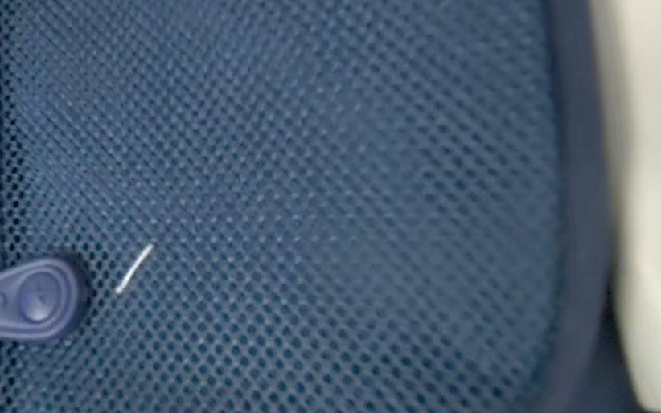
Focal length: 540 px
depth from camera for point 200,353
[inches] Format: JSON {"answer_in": 3.2}
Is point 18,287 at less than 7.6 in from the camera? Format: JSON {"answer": true}
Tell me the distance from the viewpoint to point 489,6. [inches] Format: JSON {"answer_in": 3.2}
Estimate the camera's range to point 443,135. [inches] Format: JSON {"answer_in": 3.2}
